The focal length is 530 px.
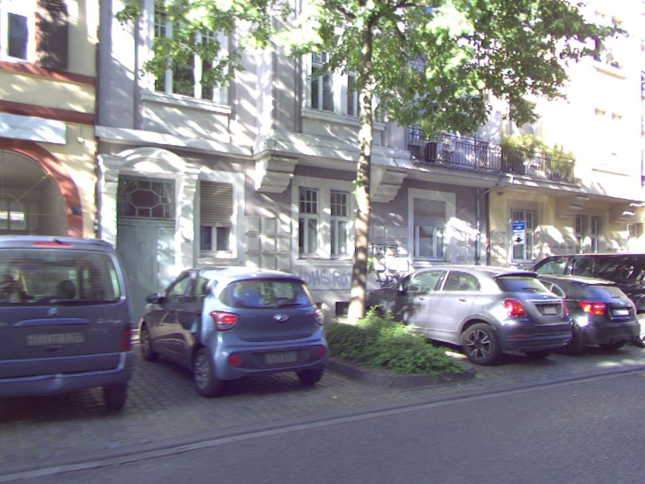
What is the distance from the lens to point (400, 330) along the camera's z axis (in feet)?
25.7

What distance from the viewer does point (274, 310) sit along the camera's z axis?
6304 mm

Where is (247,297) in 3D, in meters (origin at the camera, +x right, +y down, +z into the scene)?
(-0.90, 0.64, 6.22)

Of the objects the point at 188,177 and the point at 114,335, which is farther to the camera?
the point at 188,177

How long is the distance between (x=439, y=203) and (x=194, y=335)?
1280cm

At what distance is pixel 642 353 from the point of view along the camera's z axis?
10001 millimetres

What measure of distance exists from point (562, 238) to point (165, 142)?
15.8 m

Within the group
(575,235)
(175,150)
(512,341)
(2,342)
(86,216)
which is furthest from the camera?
(575,235)

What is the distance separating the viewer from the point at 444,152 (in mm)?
17241

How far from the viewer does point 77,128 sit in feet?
36.2

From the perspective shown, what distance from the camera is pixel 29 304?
4.76m

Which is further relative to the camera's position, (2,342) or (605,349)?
(605,349)

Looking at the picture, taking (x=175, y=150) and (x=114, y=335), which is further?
(x=175, y=150)

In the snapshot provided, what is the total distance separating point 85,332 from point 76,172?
700 cm

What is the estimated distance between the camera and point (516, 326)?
8.52 meters

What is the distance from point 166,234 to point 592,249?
59.4 ft

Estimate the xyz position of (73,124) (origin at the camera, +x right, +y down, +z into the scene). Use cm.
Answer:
(-534, -242, 1099)

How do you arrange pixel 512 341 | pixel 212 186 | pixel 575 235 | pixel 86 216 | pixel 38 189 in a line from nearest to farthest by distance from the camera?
pixel 512 341 → pixel 86 216 → pixel 212 186 → pixel 38 189 → pixel 575 235

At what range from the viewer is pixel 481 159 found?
18.4 m

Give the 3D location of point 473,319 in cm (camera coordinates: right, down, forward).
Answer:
(247, 124, 893)

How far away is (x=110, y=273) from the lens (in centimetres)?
524

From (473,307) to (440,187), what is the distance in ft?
29.4

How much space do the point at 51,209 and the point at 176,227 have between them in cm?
493
